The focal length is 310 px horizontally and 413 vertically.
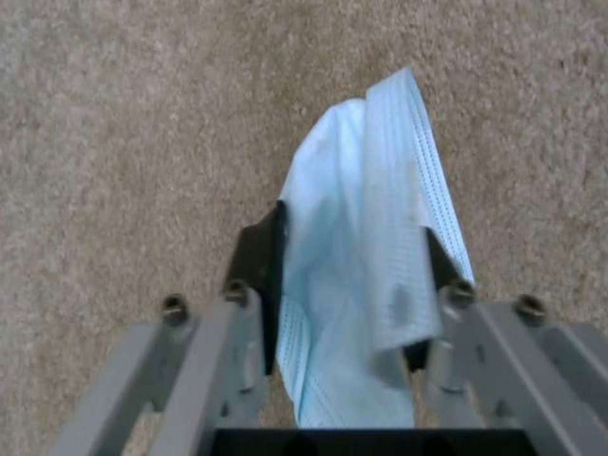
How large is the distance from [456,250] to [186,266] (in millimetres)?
120

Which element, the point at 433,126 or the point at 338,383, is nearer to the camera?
the point at 338,383

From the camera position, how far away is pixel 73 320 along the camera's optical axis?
138 millimetres

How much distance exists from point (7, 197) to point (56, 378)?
67 mm

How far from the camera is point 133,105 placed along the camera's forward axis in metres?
0.144

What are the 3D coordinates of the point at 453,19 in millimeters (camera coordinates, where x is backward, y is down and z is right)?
(-145, -74, 70)

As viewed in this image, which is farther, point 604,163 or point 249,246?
point 604,163

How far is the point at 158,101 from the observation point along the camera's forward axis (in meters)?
0.144

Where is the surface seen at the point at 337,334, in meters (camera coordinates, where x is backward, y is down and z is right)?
(-0.120, 0.031, 0.013)

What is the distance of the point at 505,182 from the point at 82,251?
19.4 cm

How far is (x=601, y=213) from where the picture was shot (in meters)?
0.136

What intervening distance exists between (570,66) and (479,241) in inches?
2.89

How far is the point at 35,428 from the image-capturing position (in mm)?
139

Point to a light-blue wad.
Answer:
(373, 209)

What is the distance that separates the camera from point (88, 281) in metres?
0.139

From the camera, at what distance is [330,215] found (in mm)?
126

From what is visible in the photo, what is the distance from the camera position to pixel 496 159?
140 mm

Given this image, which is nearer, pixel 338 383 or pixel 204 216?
pixel 338 383
